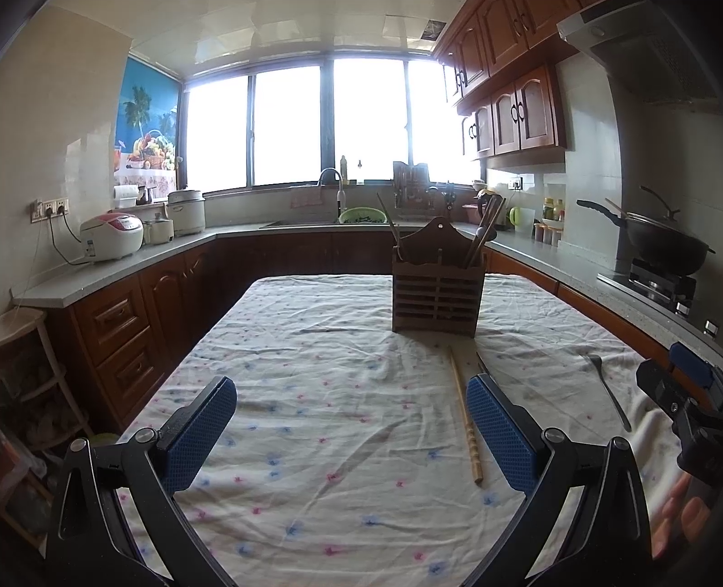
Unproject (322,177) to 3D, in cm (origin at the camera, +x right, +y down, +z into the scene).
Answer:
(-29.1, -89.6, 202.0)

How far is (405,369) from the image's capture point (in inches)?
14.18

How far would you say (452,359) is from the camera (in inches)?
14.69

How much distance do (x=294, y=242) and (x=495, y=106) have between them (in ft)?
4.881

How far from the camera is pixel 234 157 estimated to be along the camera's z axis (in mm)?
2042

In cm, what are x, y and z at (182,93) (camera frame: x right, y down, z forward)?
(-161.5, -185.2, 168.7)

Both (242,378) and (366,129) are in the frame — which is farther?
(366,129)

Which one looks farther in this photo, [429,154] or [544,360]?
[429,154]

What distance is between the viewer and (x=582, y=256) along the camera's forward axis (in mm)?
866

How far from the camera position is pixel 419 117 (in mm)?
1996

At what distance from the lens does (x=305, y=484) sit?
0.191 metres

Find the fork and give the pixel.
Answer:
[608,388]

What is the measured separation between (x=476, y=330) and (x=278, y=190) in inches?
75.86

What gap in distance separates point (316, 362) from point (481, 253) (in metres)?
0.303

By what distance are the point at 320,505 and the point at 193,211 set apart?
184.3 cm

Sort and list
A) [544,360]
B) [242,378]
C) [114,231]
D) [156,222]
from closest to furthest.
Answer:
[242,378] < [544,360] < [114,231] < [156,222]

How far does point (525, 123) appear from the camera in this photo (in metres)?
1.046

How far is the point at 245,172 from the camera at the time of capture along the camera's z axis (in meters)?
2.083
